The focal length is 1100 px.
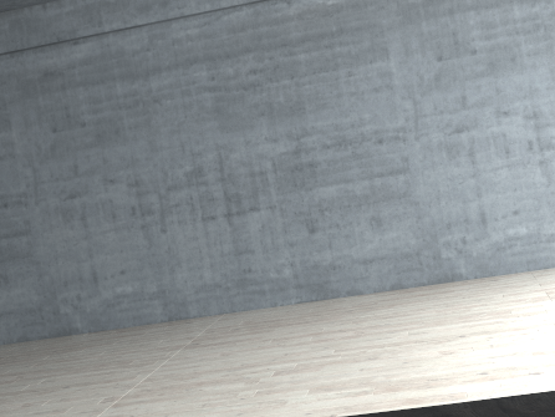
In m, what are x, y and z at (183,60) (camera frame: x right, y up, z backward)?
(-1.20, 1.89, -14.04)

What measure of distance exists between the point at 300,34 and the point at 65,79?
10.2ft

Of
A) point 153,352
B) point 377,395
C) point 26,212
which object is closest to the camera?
point 377,395

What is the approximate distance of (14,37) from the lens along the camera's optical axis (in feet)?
46.5

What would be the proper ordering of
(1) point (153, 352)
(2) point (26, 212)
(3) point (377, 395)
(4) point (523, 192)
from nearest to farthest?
(3) point (377, 395) < (1) point (153, 352) < (4) point (523, 192) < (2) point (26, 212)

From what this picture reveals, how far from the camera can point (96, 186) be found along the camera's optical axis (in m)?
14.3

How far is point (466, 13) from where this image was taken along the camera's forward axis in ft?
44.4

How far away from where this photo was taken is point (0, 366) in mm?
12532

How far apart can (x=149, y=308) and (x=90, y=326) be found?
2.83 ft

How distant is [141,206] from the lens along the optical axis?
14234mm

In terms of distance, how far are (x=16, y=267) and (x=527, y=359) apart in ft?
26.6

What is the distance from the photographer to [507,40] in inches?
531

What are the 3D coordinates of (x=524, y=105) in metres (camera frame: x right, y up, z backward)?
(2.94, 1.23, -13.50)

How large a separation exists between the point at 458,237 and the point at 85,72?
5.18 meters

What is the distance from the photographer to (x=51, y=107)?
14324 mm

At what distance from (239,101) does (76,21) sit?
2342 millimetres

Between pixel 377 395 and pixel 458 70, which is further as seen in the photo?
pixel 458 70

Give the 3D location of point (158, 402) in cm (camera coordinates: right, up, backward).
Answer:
(-97, -158, -893)

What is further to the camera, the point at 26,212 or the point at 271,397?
the point at 26,212

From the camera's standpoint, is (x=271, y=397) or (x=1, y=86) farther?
(x=1, y=86)

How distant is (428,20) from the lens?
13.6 m

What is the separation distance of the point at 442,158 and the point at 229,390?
18.5 feet

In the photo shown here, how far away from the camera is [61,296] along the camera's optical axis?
14.5m
